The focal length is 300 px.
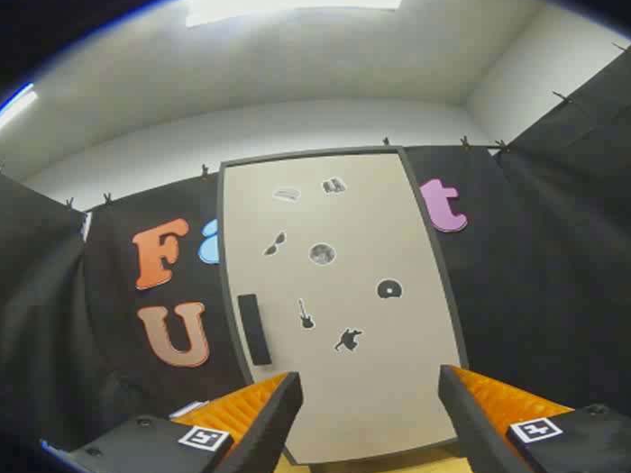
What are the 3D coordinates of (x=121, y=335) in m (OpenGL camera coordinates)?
(-0.945, -0.475, -1.094)

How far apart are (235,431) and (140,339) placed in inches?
52.82

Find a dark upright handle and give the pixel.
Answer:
[252,329]

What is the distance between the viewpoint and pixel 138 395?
0.94 meters

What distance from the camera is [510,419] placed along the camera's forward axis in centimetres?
6.7

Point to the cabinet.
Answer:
[341,297]

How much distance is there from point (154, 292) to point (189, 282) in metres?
0.20

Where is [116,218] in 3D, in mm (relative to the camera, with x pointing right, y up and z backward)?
(-1188, 168, -1458)

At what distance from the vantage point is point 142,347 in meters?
1.06

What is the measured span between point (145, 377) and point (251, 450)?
52.21 inches

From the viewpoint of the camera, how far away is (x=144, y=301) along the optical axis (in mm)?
1181

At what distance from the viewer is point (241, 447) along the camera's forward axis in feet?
0.22

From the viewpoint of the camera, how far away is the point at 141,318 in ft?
3.71

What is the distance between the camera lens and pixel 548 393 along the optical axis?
0.61 m

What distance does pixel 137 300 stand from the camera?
46.66 inches
